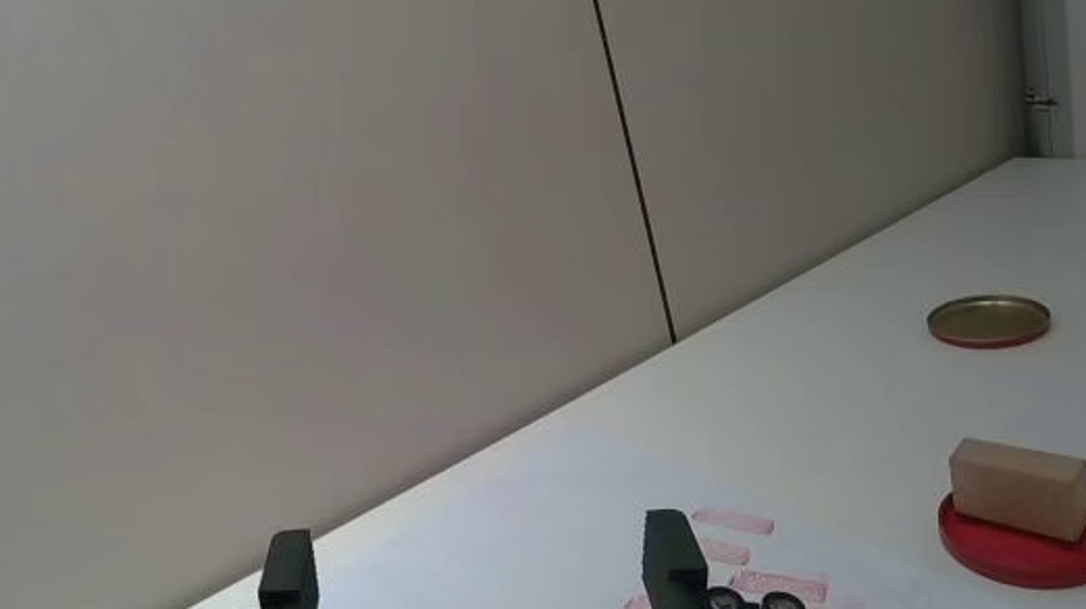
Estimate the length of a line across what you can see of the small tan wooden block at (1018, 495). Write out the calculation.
Actual size ≈ 3.3 cm
Opposite edges: (1011, 525), (1029, 450)
Size in the image = √((1029 - 1011)² + (525 - 450)²) = 77 px
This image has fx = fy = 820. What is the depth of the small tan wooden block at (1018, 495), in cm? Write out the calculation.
Distance = focal length · actual size / size in the image = 820 · 3.3 / 77 = 35.1 cm
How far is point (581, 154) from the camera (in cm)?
55.8
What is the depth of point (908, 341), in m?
0.526
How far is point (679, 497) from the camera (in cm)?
44.0
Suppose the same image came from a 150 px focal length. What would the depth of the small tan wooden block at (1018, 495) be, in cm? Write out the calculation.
Distance = focal length · actual size / size in the image = 150 · 3.3 / 77 = 6.4 cm
